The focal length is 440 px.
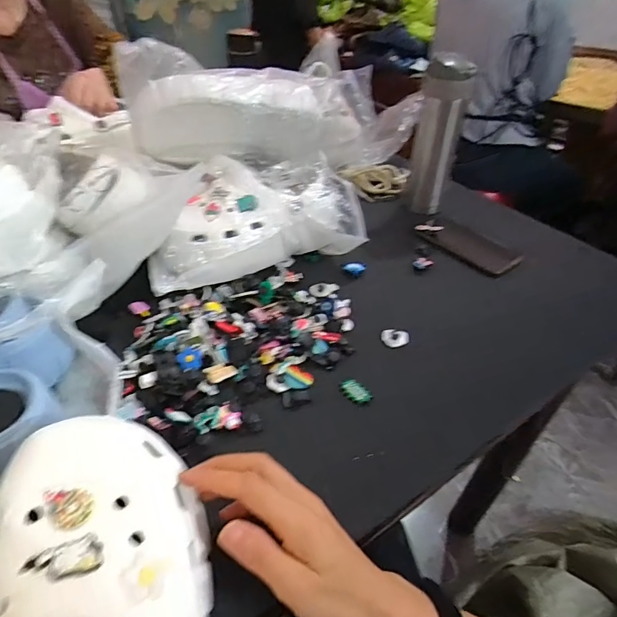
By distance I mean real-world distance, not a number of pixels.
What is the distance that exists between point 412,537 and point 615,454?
670 mm

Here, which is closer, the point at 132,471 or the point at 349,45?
the point at 132,471

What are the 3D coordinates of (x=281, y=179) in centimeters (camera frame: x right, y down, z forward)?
(-3.5, -16.8, 56.8)

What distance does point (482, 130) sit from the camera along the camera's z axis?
1273 mm

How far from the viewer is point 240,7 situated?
56.21 inches

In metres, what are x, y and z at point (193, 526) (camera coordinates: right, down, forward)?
(-0.073, 0.138, 0.277)

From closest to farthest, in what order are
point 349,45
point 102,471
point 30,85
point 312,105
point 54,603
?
point 54,603
point 102,471
point 312,105
point 30,85
point 349,45

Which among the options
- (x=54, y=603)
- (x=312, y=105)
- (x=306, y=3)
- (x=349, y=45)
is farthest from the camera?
(x=349, y=45)

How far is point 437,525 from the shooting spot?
3.647ft

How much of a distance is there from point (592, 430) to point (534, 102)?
966 millimetres

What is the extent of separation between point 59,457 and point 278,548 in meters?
0.14

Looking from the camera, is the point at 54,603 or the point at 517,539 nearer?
the point at 54,603

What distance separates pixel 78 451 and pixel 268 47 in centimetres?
239.4

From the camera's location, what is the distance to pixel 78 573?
0.753 feet

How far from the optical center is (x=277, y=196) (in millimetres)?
553

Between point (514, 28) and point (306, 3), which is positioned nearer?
point (514, 28)

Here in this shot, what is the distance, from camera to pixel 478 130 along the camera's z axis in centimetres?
130.8

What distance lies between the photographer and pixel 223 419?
1.318ft

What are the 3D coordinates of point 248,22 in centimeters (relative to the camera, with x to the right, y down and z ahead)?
(-20.4, -97.1, 148.1)

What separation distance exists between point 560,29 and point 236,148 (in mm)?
1047

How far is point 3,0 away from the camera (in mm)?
861

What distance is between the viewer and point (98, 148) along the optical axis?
1.662 feet

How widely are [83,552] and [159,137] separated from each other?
52.1cm
